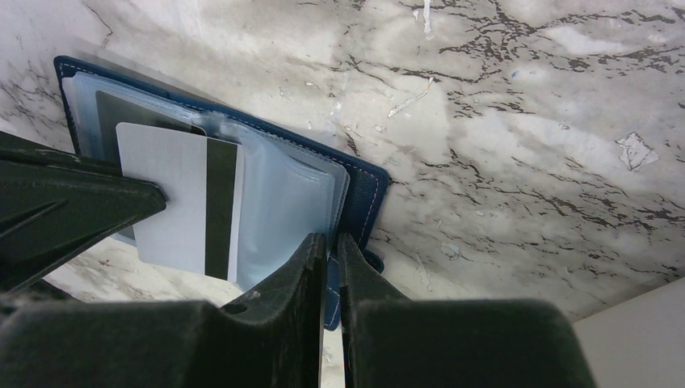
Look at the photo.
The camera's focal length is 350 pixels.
Input: Would a move to the left bring the gripper in line with the card holder located at (369,179)?
Output: no
